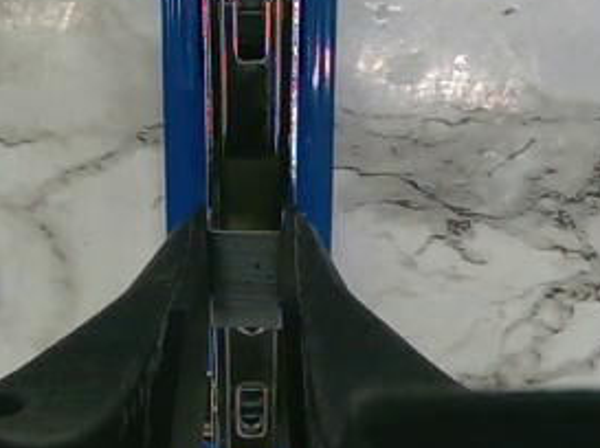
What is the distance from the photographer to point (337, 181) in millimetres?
186

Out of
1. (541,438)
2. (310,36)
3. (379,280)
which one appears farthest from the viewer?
(379,280)

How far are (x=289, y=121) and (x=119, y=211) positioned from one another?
5.5 centimetres

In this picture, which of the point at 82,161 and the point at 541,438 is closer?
the point at 541,438

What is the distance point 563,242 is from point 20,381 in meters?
0.142

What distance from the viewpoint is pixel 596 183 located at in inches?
7.45

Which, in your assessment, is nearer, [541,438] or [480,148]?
[541,438]

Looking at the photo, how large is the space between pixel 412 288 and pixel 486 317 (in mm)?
20

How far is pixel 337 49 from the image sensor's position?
17.1cm

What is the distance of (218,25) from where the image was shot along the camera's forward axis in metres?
0.140

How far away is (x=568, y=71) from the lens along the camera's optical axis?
0.577 ft

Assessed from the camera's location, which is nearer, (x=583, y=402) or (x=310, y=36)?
(x=583, y=402)

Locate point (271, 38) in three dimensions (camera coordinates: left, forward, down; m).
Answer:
(0.005, 0.142, -0.031)

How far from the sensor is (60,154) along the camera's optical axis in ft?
0.588

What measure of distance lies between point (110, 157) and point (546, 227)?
97mm

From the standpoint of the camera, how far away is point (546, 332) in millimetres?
209

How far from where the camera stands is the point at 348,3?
0.166 m

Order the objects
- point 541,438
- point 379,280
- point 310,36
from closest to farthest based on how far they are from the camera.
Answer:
point 541,438 → point 310,36 → point 379,280

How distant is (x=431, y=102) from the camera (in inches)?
6.99

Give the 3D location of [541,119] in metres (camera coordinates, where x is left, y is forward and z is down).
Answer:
(-0.051, 0.181, -0.022)

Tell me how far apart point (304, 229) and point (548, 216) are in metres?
0.074

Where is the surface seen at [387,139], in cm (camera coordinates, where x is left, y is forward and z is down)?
(-1.8, 18.1, -1.8)
